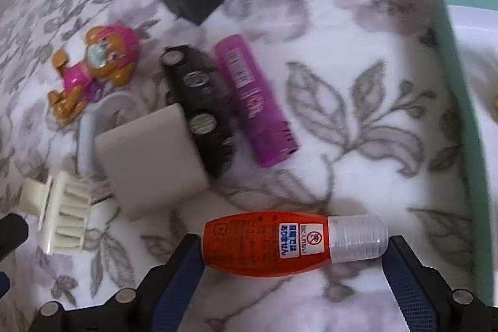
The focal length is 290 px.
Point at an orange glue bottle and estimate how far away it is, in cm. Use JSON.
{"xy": [266, 244], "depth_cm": 10.3}
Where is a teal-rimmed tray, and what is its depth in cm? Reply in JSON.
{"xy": [468, 135], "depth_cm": 11.0}
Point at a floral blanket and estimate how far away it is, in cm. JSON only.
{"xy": [356, 74], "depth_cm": 14.5}
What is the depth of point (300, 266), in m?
0.103
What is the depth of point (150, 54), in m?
0.175
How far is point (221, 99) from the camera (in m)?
0.126
